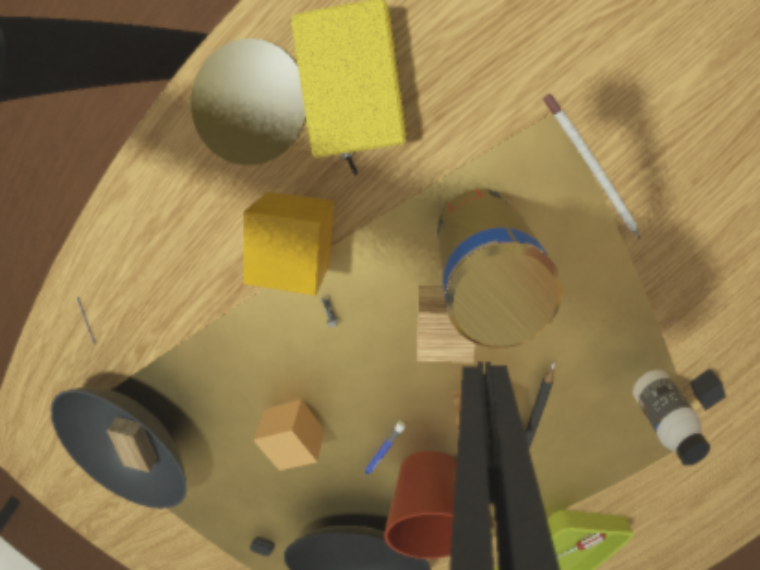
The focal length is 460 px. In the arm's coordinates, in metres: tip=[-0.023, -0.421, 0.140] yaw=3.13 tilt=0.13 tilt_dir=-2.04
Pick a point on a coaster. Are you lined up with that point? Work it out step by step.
Coaster: pixel (248, 102)
Where the gripper would land: (442, 179)
Offset right in the image ≈ -0.147 m
Offset up in the image ≈ 0.064 m
Image right, in the arm's axes = (cos(yaw), sin(yaw)) = (cos(3.13), sin(3.13)) = (-1.000, 0.012)
Image up, in the arm's axes = (-sin(yaw), cos(yaw)) = (-0.012, -1.000)
Move = offset right * image right + offset up * image up = -0.147 * (-1.000, 0.012) + 0.064 * (-0.012, -1.000) = (0.146, -0.066) m
New position = tip + move = (-0.023, -0.421) + (0.146, -0.066) = (0.123, -0.487) m
Length of the move = sqrt(0.146^2 + (-0.066)^2) = 0.160 m
Lined up (within 0.02 m)? 0.160 >= 0.02, so no
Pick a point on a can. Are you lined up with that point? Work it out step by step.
Can: pixel (495, 272)
Where the gripper would land: (442, 179)
Offset right in the image ≈ 0.022 m
Offset up in the image ≈ -0.021 m
Image right, in the arm's axes = (cos(yaw), sin(yaw)) = (cos(3.13), sin(3.13)) = (-1.000, 0.012)
Image up, in the arm's axes = (-sin(yaw), cos(yaw)) = (-0.012, -1.000)
Move = offset right * image right + offset up * image up = 0.022 * (-1.000, 0.012) + (-0.021) * (-0.012, -1.000) = (-0.022, 0.021) m
New position = tip + move = (-0.023, -0.421) + (-0.022, 0.021) = (-0.045, -0.400) m
Length of the move = sqrt((-0.022)^2 + 0.021^2) = 0.030 m
Lined up (within 0.02 m)? 0.030 >= 0.02, so no
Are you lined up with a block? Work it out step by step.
Block: pixel (439, 331)
Where the gripper would land: (442, 179)
Offset right in the image ≈ -0.003 m
Offset up in the image ≈ -0.105 m
Image right, in the arm's axes = (cos(yaw), sin(yaw)) = (cos(3.13), sin(3.13)) = (-1.000, 0.012)
Image up, in the arm's axes = (-sin(yaw), cos(yaw)) = (-0.012, -1.000)
Move = offset right * image right + offset up * image up = -0.003 * (-1.000, 0.012) + (-0.105) * (-0.012, -1.000) = (0.004, 0.105) m
New position = tip + move = (-0.023, -0.421) + (0.004, 0.105) = (-0.019, -0.316) m
Length of the move = sqrt(0.004^2 + 0.105^2) = 0.105 m
Lined up (within 0.02 m)? 0.105 >= 0.02, so no
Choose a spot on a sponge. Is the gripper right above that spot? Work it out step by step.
Sponge: pixel (349, 78)
Where the gripper would land: (442, 179)
Offset right in the image ≈ -0.062 m
Offset up in the image ≈ 0.078 m
Image right, in the arm's axes = (cos(yaw), sin(yaw)) = (cos(3.13), sin(3.13)) = (-1.000, 0.012)
Image up, in the arm's axes = (-sin(yaw), cos(yaw)) = (-0.012, -1.000)
Move = offset right * image right + offset up * image up = -0.062 * (-1.000, 0.012) + 0.078 * (-0.012, -1.000) = (0.061, -0.079) m
New position = tip + move = (-0.023, -0.421) + (0.061, -0.079) = (0.038, -0.500) m
Length of the move = sqrt(0.061^2 + (-0.079)^2) = 0.100 m
Lined up (within 0.02 m)? 0.100 >= 0.02, so no
